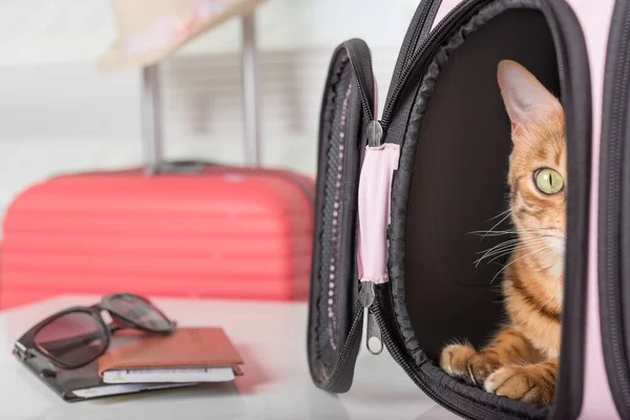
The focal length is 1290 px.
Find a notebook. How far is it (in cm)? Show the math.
Pixel: (84, 382)
Endpoints: (19, 359), (193, 384)
Size in the image = sqrt((193 - 19)^2 + (384 - 359)^2) = 176 px
Physical size: about 12.7 cm
Depth = focal length * physical size / size in the image = 1290 * 12.7 / 176 = 93.1 cm
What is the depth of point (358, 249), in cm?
85.1
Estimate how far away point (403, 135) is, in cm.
82.4
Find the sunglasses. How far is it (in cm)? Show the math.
Pixel: (89, 331)
Endpoints: (14, 352), (159, 310)
Size in the image = sqrt((159 - 14)^2 + (352 - 310)^2) = 151 px
Physical size: about 11.5 cm
Depth = focal length * physical size / size in the image = 1290 * 11.5 / 151 = 98.2 cm
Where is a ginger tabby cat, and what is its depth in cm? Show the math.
Pixel: (531, 252)
Endpoints: (512, 397), (541, 85)
Size in the image = sqrt((541 - 512)^2 + (397 - 85)^2) = 313 px
Physical size: about 21.2 cm
Depth = focal length * physical size / size in the image = 1290 * 21.2 / 313 = 87.4 cm
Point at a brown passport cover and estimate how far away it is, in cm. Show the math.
Pixel: (172, 351)
Endpoints: (101, 356), (234, 348)
Size in the image = sqrt((234 - 101)^2 + (356 - 348)^2) = 133 px
Physical size: about 9.9 cm
Depth = focal length * physical size / size in the image = 1290 * 9.9 / 133 = 96.0 cm
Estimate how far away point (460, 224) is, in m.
0.930
